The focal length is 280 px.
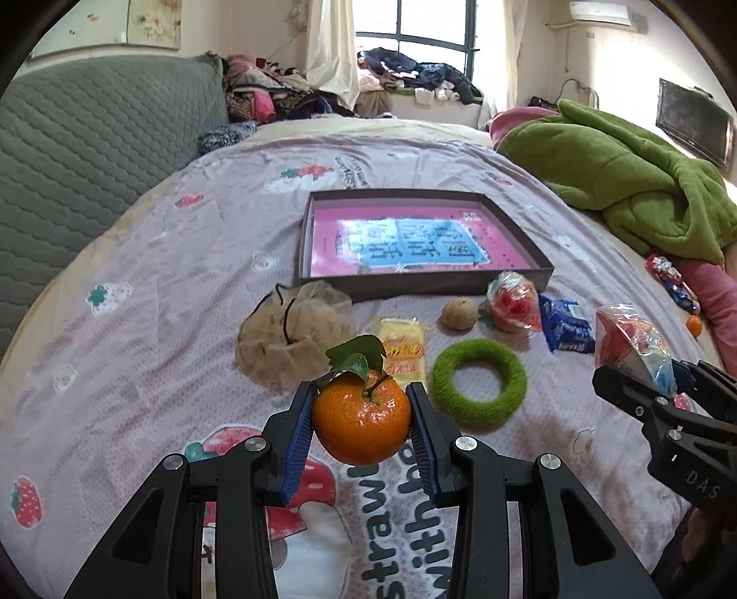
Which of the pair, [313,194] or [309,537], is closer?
[309,537]

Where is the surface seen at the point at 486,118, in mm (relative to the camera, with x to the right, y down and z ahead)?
(1261, -2039, 2213)

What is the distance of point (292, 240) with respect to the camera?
0.360m

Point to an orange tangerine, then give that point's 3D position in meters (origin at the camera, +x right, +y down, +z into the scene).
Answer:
(362, 426), at (-0.001, 0.038, 0.092)

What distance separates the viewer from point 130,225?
427mm

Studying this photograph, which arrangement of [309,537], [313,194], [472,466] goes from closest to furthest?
[472,466], [309,537], [313,194]

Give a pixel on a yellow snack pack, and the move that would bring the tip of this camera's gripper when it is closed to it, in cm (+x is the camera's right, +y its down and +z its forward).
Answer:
(403, 350), offset (3.0, -0.9, 7.9)

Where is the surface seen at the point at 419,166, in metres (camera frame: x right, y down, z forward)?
(0.130, -0.351, 0.594)

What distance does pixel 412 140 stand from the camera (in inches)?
30.27

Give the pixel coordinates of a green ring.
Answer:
[479,383]

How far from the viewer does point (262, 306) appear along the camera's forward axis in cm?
20.8

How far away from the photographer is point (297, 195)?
0.467m

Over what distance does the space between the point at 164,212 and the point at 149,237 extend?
0.341 feet

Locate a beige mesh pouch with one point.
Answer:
(290, 341)

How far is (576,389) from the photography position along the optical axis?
0.646 ft

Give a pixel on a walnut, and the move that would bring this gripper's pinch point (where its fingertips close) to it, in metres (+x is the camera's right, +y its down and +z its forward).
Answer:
(459, 314), offset (0.084, -0.036, 0.110)

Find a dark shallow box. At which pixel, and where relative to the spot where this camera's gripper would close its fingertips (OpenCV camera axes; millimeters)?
(430, 283), offset (68, -68, 152)

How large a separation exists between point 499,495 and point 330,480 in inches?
5.17

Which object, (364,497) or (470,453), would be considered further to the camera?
(364,497)

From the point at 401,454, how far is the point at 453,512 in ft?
0.174

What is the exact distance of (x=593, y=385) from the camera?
11.6 centimetres

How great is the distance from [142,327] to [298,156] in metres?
0.586

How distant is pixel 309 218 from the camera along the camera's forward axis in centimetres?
38.0
